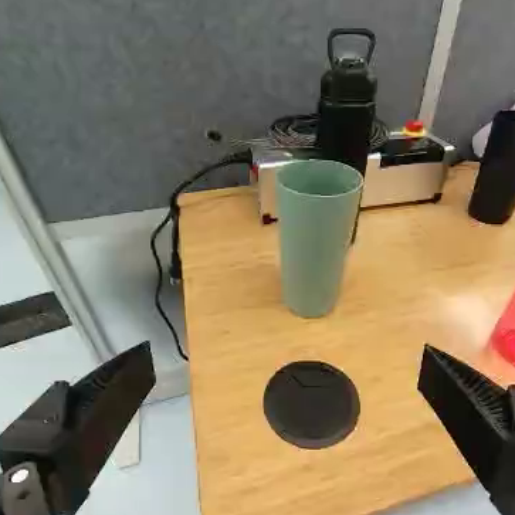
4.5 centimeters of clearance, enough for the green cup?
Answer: no
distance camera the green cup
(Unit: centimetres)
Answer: 32.0
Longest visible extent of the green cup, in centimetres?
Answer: 17.9
